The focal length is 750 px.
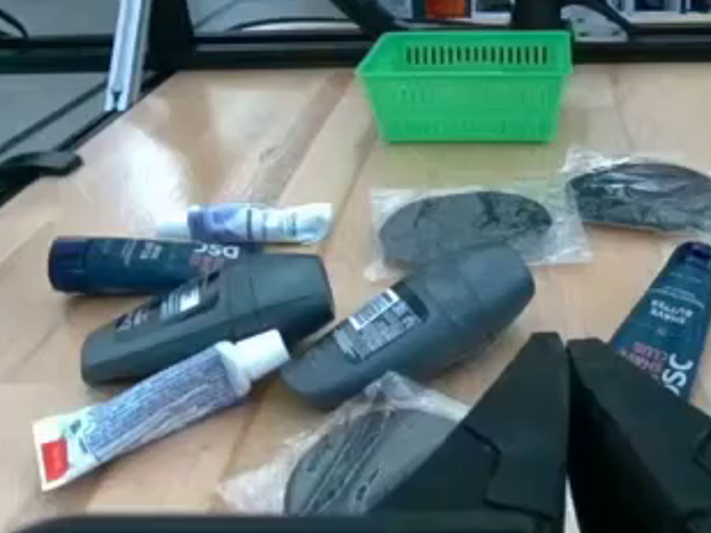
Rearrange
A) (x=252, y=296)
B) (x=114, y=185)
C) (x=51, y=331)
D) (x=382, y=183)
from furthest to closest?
(x=114, y=185) → (x=382, y=183) → (x=51, y=331) → (x=252, y=296)

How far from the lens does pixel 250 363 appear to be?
12.49 inches

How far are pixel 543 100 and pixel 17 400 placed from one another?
358 mm

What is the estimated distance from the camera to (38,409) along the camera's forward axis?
34.5cm

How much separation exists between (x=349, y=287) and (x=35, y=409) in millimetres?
149

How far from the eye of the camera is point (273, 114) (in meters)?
0.641

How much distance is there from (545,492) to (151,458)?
10.64 inches

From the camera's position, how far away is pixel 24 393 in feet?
1.168

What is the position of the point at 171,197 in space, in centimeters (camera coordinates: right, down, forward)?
(-11.7, -4.6, 51.8)

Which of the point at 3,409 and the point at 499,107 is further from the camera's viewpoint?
the point at 499,107

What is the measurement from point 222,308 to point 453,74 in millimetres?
270

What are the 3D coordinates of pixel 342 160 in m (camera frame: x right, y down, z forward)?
(-0.007, -0.076, 0.539)

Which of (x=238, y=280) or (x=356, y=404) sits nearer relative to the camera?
(x=356, y=404)

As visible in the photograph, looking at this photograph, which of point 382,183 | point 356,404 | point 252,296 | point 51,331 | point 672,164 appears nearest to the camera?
point 356,404

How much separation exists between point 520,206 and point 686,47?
1.165 feet

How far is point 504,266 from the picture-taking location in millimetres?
327

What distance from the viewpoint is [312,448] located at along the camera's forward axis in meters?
0.291

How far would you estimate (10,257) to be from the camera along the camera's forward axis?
46.8cm

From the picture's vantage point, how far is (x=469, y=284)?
0.320 m

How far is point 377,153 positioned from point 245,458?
0.295 m

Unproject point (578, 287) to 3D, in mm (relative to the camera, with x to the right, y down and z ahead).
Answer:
(114, 11, 370)

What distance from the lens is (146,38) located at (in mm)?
717

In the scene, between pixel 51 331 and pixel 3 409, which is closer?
pixel 3 409
